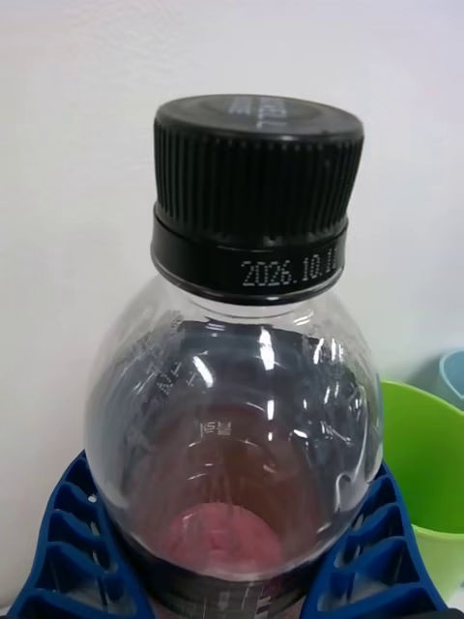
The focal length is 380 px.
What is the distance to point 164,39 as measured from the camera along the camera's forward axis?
21.3 cm

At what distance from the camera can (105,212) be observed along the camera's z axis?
0.241m

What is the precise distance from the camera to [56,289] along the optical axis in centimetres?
25.1

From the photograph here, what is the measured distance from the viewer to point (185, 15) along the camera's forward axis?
0.697 ft

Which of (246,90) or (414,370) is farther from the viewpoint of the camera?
(414,370)

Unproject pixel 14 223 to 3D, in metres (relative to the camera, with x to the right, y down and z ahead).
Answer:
(-0.130, -0.053, 0.226)

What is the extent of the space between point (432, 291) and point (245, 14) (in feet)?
0.998

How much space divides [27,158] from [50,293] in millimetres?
84

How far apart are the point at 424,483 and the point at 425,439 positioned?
0.047 meters

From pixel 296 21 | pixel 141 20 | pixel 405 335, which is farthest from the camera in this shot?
pixel 405 335

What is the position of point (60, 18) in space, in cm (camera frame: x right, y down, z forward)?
(-8.7, -15.0, 19.3)

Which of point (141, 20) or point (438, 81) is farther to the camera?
point (438, 81)

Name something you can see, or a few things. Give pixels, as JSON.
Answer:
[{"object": "bottle", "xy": [237, 387]}]

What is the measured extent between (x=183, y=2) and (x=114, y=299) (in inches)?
7.17

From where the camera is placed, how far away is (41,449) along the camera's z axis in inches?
11.87

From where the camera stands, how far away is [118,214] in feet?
0.802

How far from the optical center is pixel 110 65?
21.0 centimetres

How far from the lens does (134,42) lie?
8.23 inches
